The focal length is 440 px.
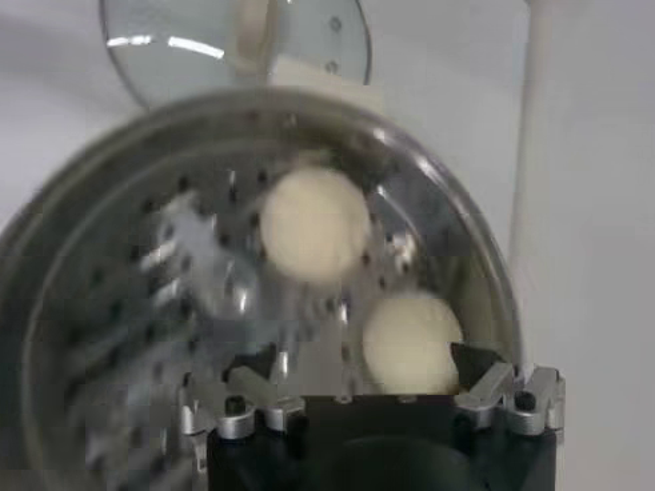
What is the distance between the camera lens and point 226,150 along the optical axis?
0.30m

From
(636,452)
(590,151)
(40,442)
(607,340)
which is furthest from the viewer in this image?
(590,151)

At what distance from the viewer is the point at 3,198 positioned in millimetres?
397

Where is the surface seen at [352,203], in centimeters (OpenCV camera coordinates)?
(1.7, -2.8, 29.4)

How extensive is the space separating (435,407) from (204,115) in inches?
7.30

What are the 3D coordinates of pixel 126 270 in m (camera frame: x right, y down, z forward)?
(-0.126, 0.016, 0.279)

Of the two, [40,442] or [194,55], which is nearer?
[40,442]

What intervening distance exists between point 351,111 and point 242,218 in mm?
104

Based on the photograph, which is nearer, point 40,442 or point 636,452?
point 40,442

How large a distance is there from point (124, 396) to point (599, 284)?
0.45 meters

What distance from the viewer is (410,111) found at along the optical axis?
0.53 metres

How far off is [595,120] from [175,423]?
526 millimetres

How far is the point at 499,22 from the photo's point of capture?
59.5 cm

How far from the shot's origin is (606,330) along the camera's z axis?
1.400ft

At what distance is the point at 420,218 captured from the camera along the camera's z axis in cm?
32.2

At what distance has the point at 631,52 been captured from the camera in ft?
1.54

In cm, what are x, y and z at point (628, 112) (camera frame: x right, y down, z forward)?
(32.3, -14.2, 45.7)

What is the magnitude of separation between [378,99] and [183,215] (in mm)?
150

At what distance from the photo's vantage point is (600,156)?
1.570 ft

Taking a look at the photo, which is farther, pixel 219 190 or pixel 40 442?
pixel 219 190

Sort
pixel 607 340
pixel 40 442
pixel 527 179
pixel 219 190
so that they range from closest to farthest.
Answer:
pixel 40 442 < pixel 219 190 < pixel 607 340 < pixel 527 179

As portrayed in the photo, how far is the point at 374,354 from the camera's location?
302 millimetres

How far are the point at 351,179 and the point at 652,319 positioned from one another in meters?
0.32
